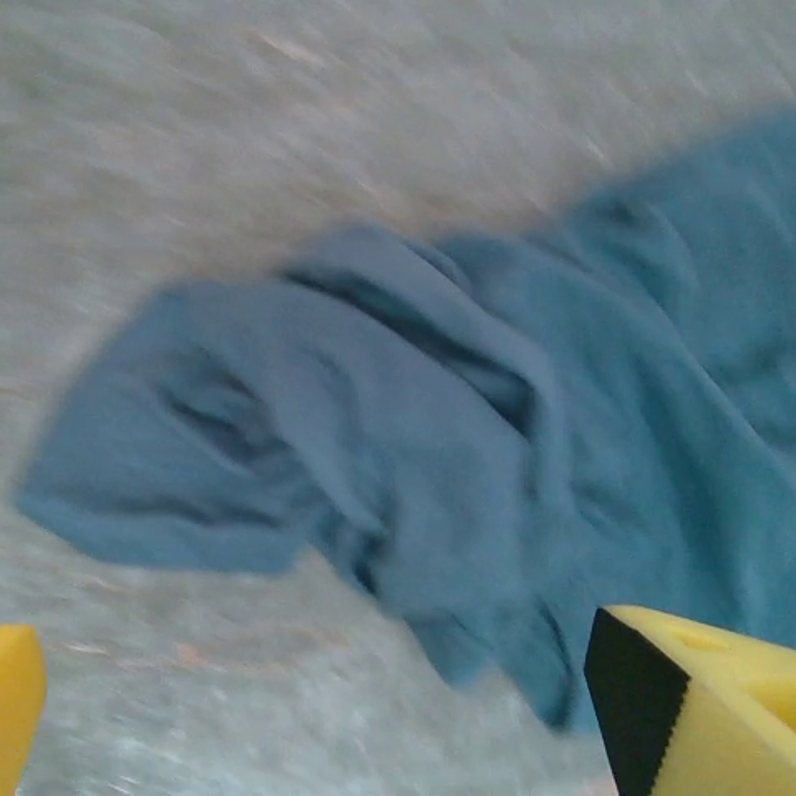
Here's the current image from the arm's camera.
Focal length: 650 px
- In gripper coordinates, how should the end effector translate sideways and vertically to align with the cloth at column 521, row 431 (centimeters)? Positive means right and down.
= [8.2, 5.2]
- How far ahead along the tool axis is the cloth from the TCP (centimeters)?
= 16.0
